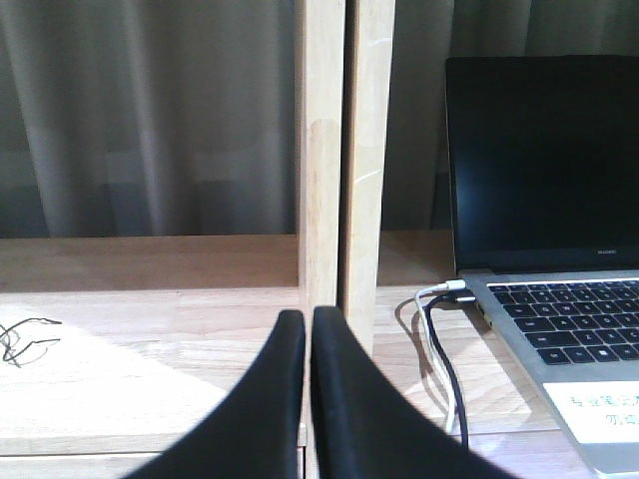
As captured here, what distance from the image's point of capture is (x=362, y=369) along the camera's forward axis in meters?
0.088

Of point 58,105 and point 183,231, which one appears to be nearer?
point 58,105

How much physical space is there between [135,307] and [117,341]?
1.97 inches

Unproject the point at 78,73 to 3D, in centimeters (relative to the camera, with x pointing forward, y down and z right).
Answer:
(59.0, -17.4, -27.1)

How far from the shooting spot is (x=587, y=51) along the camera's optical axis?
618mm

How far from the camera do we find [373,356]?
0.392 m

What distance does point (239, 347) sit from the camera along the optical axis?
15.61 inches

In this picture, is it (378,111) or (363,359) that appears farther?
(378,111)

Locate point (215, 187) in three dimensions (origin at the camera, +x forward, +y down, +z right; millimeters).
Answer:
(659, -44, -123)

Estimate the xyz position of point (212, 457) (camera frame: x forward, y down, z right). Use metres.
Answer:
(0.062, 0.029, -0.012)

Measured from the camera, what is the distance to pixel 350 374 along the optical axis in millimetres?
86

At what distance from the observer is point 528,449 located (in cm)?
34.7

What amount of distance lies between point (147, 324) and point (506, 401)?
290 mm

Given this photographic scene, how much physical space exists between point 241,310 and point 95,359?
0.123 metres

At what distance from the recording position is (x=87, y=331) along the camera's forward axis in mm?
418

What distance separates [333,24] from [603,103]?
1.325ft

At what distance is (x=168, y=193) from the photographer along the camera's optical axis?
0.655 meters

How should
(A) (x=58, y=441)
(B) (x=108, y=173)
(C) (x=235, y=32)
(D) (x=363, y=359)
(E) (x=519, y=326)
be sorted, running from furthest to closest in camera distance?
(B) (x=108, y=173), (C) (x=235, y=32), (E) (x=519, y=326), (A) (x=58, y=441), (D) (x=363, y=359)

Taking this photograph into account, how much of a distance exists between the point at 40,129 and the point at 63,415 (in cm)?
40.1

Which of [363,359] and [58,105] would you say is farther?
[58,105]

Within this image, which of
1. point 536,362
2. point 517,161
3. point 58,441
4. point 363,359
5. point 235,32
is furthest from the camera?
point 235,32

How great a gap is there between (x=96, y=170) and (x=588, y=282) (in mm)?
573

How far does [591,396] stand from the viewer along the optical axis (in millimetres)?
335
